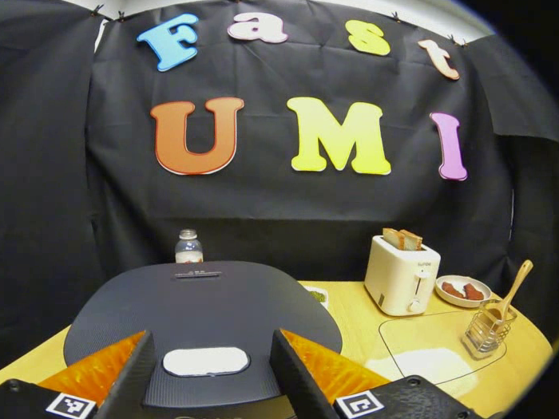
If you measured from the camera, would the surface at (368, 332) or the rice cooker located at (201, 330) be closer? rice cooker located at (201, 330)
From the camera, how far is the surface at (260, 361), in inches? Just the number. 4.8
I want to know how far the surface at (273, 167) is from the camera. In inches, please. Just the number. 32.1
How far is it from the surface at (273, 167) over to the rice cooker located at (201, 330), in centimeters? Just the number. 71.3
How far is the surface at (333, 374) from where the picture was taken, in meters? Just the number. 0.090
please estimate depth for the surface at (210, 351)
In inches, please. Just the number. 4.8
